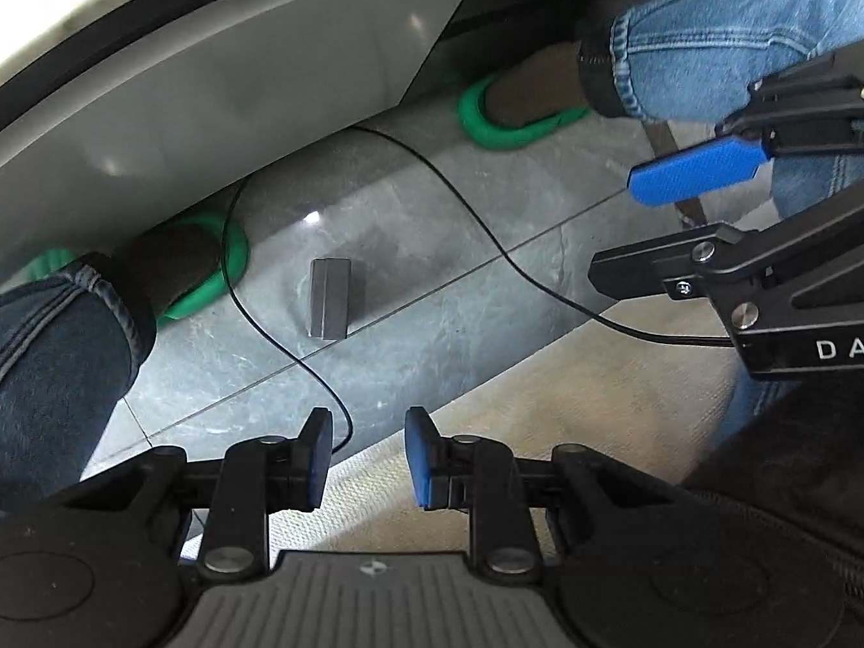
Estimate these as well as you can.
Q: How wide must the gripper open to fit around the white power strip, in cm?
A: no white power strip visible
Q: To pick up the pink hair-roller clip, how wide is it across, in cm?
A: not in the image
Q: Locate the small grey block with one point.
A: 328,297
